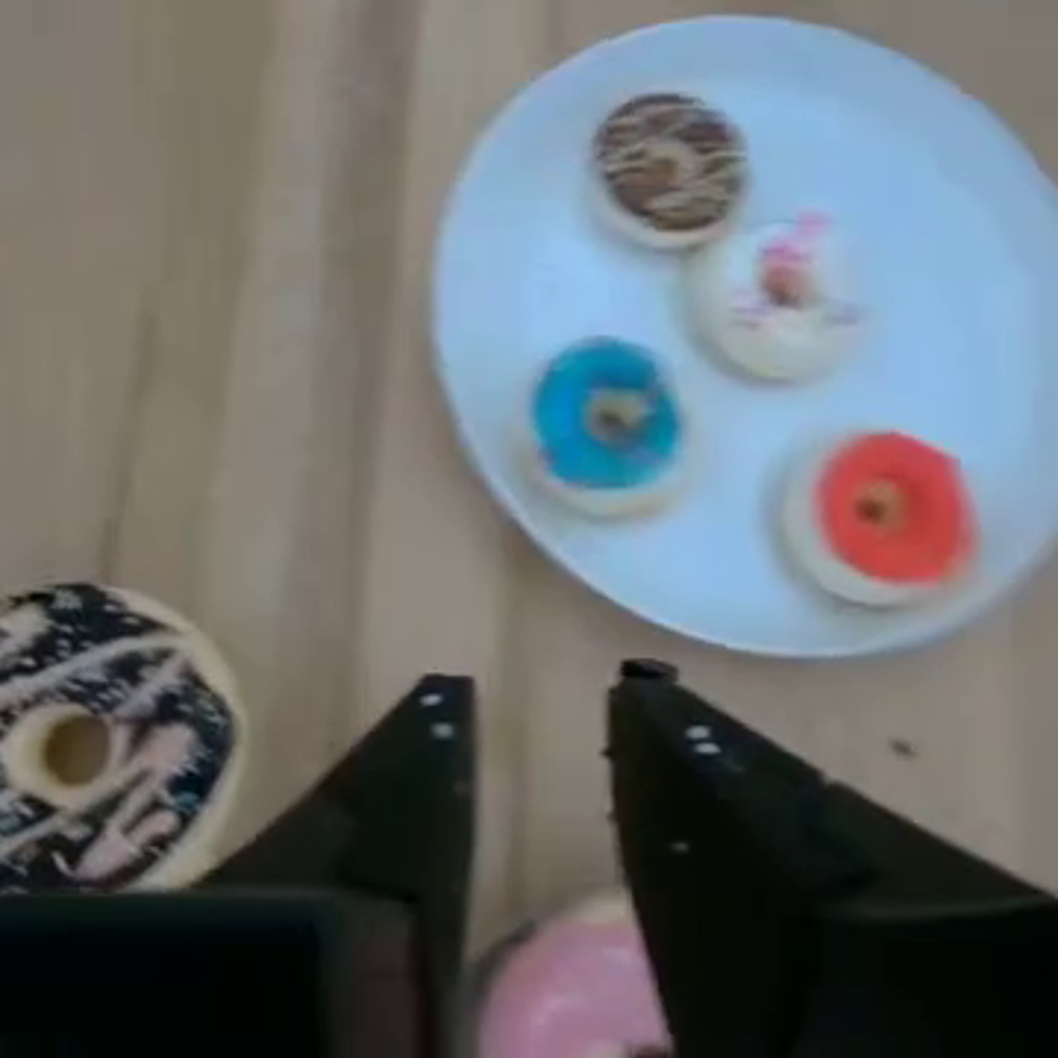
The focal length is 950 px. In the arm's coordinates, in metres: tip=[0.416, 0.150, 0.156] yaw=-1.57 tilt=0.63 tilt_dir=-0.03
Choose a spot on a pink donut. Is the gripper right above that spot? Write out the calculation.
Pink donut: at (565, 994)
Going straight down, the gripper lands at: (475, 752)
Gap right in the picture ≈ 0.019 m
Gap up in the picture ≈ -0.055 m
Picture right, in the arm's axes = (cos(yaw), sin(yaw)) = (cos(-1.57), sin(-1.57)) = (0.001, -1.000)
Picture up, in the arm's axes = (-sin(yaw), cos(yaw)) = (1.000, 0.001)
Move = gap right × picture right + gap up × picture up = 0.019 × (0.001, -1.000) + (-0.055) × (1.000, 0.001) = (-0.055, -0.019) m
New position = tip + move = (0.416, 0.150) + (-0.055, -0.019) = (0.361, 0.131) m
Length of the move = √((-0.055)² + (-0.019)²) = 0.058 m
Lined up (within 0.02 m)? 0.058 ≥ 0.02, so no
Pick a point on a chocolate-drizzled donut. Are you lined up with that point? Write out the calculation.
Chocolate-drizzled donut: at (63, 733)
Going straight down, the gripper lands at: (475, 752)
Gap right in the picture ≈ -0.100 m
Gap up in the picture ≈ 0.002 m
Picture right, in the arm's axes = (cos(yaw), sin(yaw)) = (cos(-1.57), sin(-1.57)) = (0.001, -1.000)
Picture up, in the arm's axes = (-sin(yaw), cos(yaw)) = (1.000, 0.001)
Move = gap right × picture right + gap up × picture up = -0.100 × (0.001, -1.000) + 0.002 × (1.000, 0.001) = (0.002, 0.100) m
New position = tip + move = (0.416, 0.150) + (0.002, 0.100) = (0.418, 0.250) m
Length of the move = √(0.002² + 0.100²) = 0.100 m
Lined up (within 0.02 m)? 0.100 ≥ 0.02, so no
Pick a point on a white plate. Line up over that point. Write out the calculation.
White plate: at (988, 265)
Going straight down, the gripper lands at: (475, 752)
Gap right in the picture ≈ 0.150 m
Gap up in the picture ≈ 0.139 m
Picture right, in the arm's axes = (cos(yaw), sin(yaw)) = (cos(-1.57), sin(-1.57)) = (0.001, -1.000)
Picture up, in the arm's axes = (-sin(yaw), cos(yaw)) = (1.000, 0.001)
Move = gap right × picture right + gap up × picture up = 0.150 × (0.001, -1.000) + 0.139 × (1.000, 0.001) = (0.139, -0.150) m
New position = tip + move = (0.416, 0.150) + (0.139, -0.150) = (0.555, 0.000) m
Length of the move = √(0.139² + (-0.150)²) = 0.205 m
Lined up before the move (within 0.02 m)? 0.205 ≥ 0.02, so no
